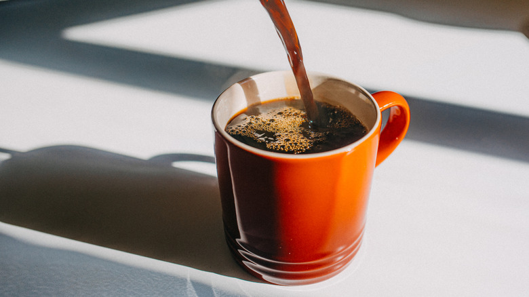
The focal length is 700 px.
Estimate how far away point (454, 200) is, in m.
0.440
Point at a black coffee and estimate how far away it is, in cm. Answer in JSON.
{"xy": [294, 127], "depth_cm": 40.0}
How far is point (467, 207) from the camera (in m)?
0.435
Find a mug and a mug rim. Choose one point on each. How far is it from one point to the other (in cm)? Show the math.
Mug: pixel (301, 187), depth ≈ 34.3 cm
Mug rim: pixel (287, 154), depth ≈ 33.5 cm
Offset in the image plane ≈ 1.8 cm
Depth offset = 34.3 − 33.5 = 0.8 cm
Straight-line distance = √(offset in the image plane² + depth offset²) = √(1.8² + 0.8²) = 2.0 cm
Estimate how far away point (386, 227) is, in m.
0.421
